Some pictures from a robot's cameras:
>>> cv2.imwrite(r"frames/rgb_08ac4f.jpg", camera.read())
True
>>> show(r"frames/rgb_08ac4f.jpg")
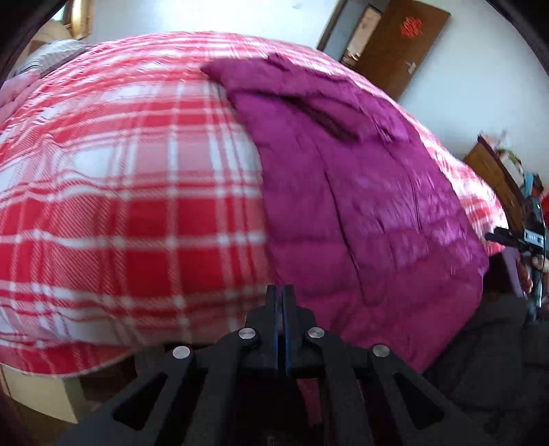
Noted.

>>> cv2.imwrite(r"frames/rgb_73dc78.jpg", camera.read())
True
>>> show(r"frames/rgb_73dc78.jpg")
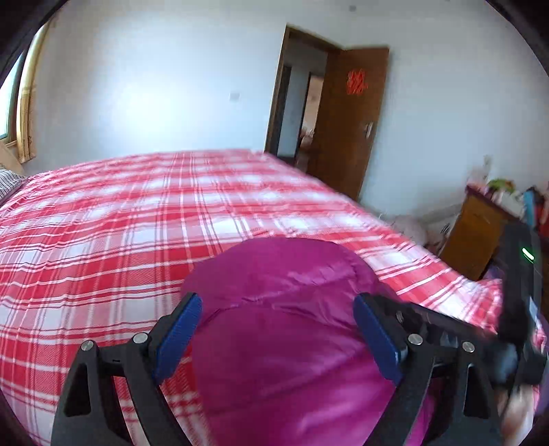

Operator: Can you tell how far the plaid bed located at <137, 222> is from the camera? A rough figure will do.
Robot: Roughly 398 mm
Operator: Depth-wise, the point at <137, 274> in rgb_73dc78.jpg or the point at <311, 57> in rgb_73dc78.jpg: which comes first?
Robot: The point at <137, 274> in rgb_73dc78.jpg
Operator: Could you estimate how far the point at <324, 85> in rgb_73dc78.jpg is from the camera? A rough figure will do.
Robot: Roughly 2263 mm
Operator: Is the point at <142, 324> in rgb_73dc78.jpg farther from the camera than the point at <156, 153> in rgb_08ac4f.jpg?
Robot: Yes
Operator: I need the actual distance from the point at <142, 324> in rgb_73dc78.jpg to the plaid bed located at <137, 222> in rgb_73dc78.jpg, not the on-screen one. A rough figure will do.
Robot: Roughly 274 mm
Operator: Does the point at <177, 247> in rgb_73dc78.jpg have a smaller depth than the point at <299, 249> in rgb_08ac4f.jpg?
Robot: No
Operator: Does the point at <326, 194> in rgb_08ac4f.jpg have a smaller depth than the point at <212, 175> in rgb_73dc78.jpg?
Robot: Yes
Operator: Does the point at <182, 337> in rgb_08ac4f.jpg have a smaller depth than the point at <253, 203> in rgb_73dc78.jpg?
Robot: Yes
